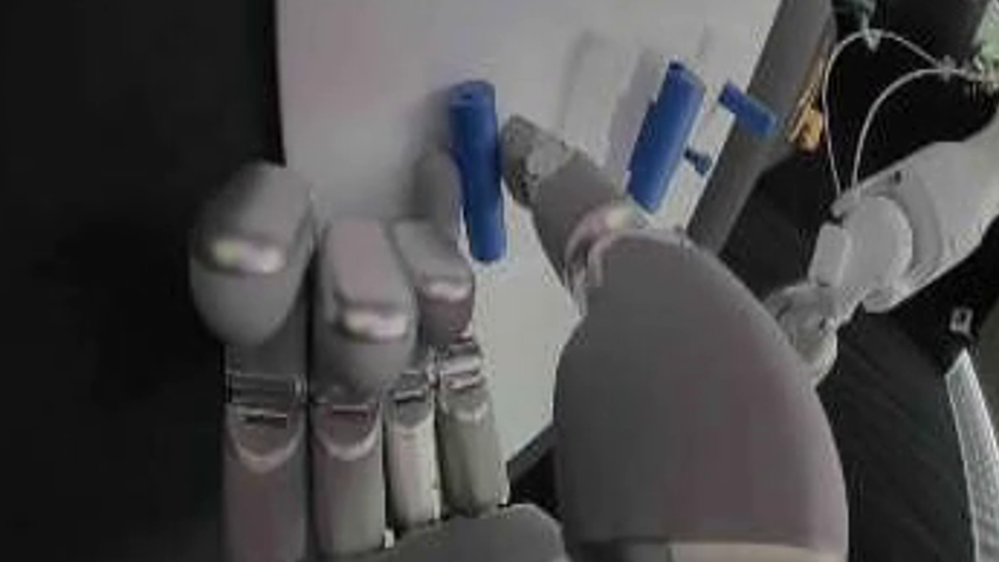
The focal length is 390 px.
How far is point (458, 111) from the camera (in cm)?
11.0
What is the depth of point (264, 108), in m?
0.080
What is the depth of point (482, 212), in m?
0.140
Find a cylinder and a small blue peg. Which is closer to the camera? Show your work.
Cylinder: pixel (670, 126), depth: about 16.5 cm
Small blue peg: pixel (473, 166), depth: about 12.8 cm
Compare the depths: 12.8 < 16.5
Closer to the camera: small blue peg
